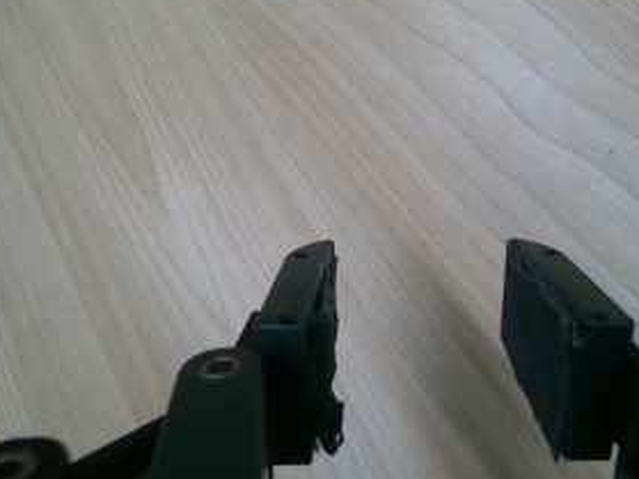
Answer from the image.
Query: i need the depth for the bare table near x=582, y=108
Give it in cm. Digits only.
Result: 13.7
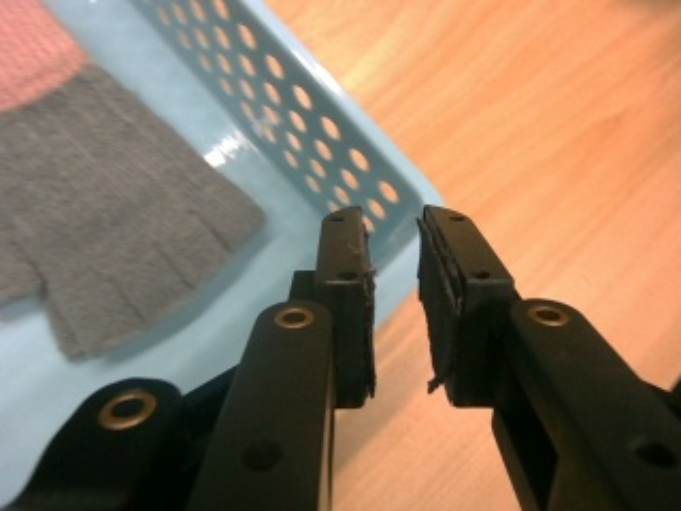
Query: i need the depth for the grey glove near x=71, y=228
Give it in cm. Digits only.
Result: 20.0
